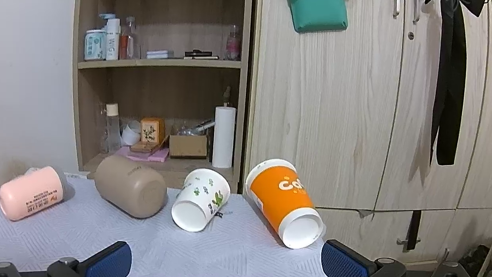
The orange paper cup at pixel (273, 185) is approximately 6.8cm in width.
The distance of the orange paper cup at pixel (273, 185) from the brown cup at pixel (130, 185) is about 20.3cm.
